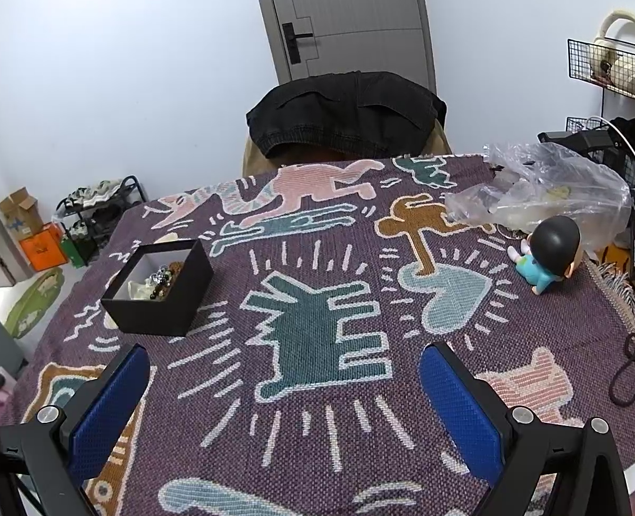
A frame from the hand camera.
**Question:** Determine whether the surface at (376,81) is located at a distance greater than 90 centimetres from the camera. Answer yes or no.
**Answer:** No

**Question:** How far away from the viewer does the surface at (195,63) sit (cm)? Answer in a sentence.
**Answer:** From the lens, the surface at (195,63) is about 146.0 centimetres away.

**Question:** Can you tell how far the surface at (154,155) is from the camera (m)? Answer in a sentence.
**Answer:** The surface at (154,155) appears at a camera distance of 1.753 metres.

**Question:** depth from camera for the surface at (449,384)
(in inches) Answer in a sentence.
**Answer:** The distance between the lens and the surface at (449,384) is 3.6 inches.

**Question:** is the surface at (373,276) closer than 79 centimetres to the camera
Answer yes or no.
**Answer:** Yes

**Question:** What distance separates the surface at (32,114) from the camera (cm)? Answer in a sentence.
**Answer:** Seen from the camera, the surface at (32,114) lies at a depth of 141.5 centimetres.

